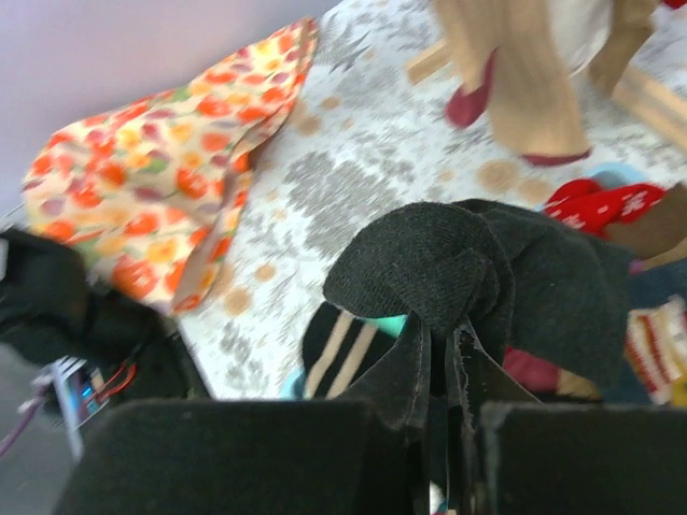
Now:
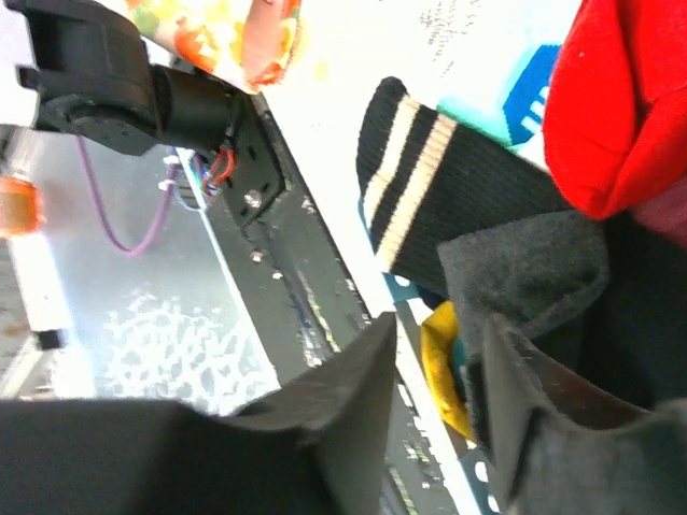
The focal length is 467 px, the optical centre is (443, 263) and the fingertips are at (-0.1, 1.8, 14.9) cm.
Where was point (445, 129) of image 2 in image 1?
[369, 332]
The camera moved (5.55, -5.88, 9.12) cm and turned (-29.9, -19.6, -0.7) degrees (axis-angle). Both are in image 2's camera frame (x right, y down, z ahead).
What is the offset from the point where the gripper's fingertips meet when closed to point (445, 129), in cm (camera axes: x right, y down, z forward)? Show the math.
In image 1: (369, 332)
Lens distortion: small
Corrected for the turn = (369, 332) rotated by (29.9, 19.6, 0.7) degrees = (535, 76)
Parallax in x = 535 - 445 = 90 px
Pixels from centre = 535 - 443 = 92 px
Depth = (focal length * move right - pixels from centre * move ahead) / parallax = (467 * 5.55 - 92 * 9.12) / 90 = (2591.85 - 839.04) / 90 = 1752.81 / 90 = 19.5 cm
Right of the camera = (x - centre x) * depth / focal length = (445 - 443) * 19.5 / 467 = 0.1 cm
Down from the camera = (y - centre y) * depth / focal length = (129 - 263) * 19.5 / 467 = -5.6 cm
From the fingertips = (right, down, depth) - fingertips = (0.1, -5.6, 19.5) - (-0.1, 1.8, 14.9) = (0.2, -7.4, 4.6) cm
Would closing now pinch that exact spot? no
